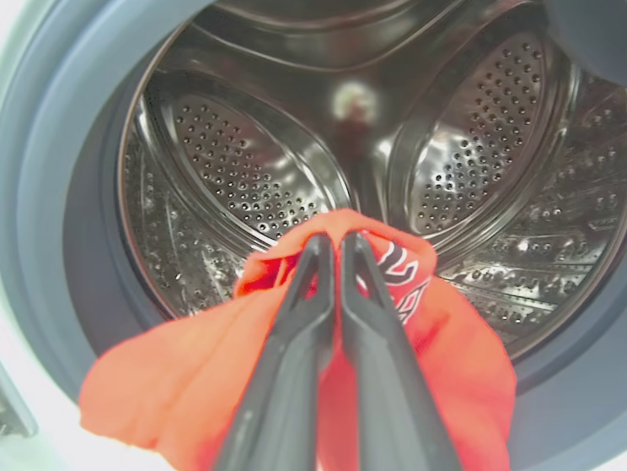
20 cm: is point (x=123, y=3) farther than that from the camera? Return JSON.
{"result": false}
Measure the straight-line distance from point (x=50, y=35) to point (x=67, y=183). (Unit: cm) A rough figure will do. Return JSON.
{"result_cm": 5}
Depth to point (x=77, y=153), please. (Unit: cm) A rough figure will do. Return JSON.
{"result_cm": 15}
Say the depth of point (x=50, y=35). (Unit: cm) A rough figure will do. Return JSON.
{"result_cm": 13}
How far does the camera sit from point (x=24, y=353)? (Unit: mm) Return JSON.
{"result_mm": 208}
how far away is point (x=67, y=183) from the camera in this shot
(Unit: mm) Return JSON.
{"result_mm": 158}
